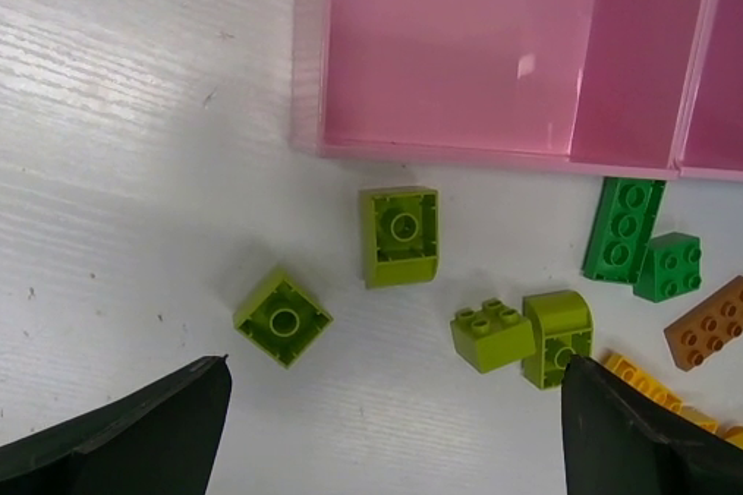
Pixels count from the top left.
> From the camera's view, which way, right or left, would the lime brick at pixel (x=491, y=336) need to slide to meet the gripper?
left
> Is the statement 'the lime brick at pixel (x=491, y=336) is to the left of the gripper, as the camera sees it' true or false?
false
